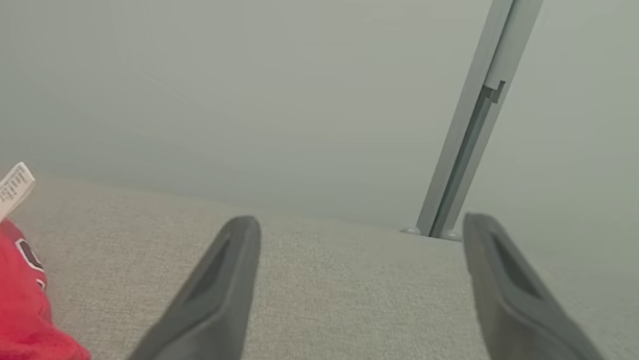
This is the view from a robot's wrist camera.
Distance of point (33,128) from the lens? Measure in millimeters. Roughly 715 millimeters.
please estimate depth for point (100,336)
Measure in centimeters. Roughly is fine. Roughly 29 centimeters.
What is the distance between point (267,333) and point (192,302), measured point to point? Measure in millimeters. Roughly 245 millimeters.
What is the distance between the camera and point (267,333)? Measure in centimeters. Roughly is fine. Roughly 32 centimeters.
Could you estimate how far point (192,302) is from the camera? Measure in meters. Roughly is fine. Roughly 0.08 meters.
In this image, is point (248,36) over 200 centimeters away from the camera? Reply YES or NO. NO.
